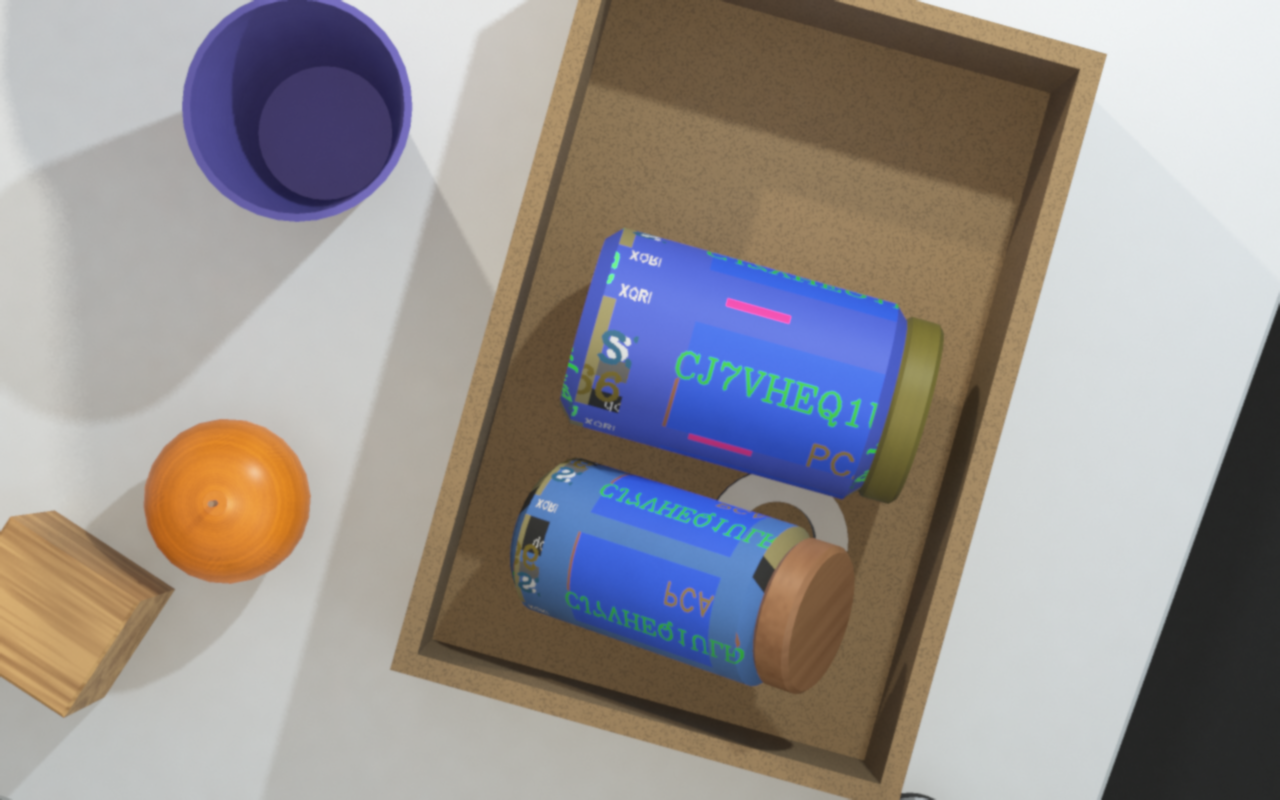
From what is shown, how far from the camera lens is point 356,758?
41.97 inches

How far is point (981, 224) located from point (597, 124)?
16.2 cm

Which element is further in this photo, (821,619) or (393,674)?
(393,674)

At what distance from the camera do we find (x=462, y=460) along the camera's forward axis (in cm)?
99.2

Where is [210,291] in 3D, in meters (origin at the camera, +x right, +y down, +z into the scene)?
(-0.176, -0.044, 1.068)

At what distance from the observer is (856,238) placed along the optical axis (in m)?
1.065

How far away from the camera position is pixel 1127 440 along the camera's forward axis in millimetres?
1068

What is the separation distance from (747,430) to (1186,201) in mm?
219

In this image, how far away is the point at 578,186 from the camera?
41.95 inches

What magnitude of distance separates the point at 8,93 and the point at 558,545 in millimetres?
299

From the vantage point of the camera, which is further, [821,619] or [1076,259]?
[1076,259]

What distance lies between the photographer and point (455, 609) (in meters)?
1.064

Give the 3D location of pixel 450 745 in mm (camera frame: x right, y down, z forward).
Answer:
(-78, 141, 1066)

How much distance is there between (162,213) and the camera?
42.06 inches

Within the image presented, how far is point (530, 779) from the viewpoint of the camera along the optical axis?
106.6 cm

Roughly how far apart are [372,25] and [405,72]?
0.022m
